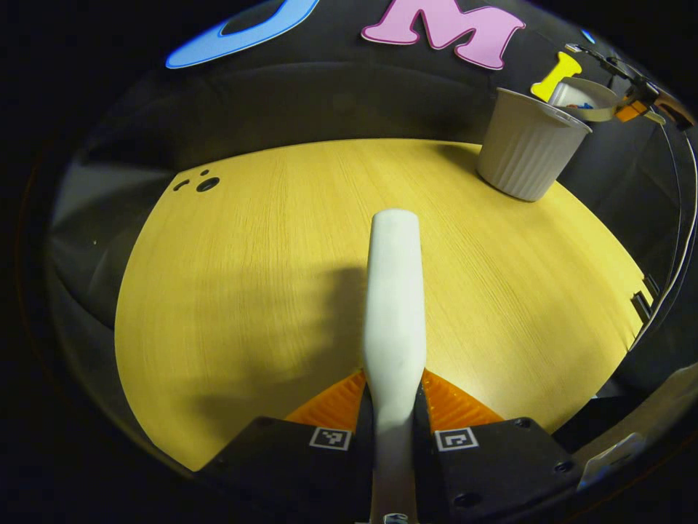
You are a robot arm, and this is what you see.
- How far back from the lens is pixel (370, 302)?
Options: 12 cm | 3 cm | 1 cm | 6 cm
- 12 cm
- Which is nearer to the camera, would you say: pixel (291, 407) or pixel (291, 418)?
Options: pixel (291, 407) | pixel (291, 418)
- pixel (291, 418)
- What's the front-to-back distance from pixel (267, 236) to pixel (475, 128), relative to the camera?
Options: 15 cm | 28 cm
- 15 cm
- From the camera, how far is pixel (384, 239)?
Options: 62 cm | 29 cm | 14 cm | 7 cm
- 14 cm
- What's the range from the camera to pixel (224, 138)?
Options: 59 cm | 34 cm | 20 cm
- 34 cm
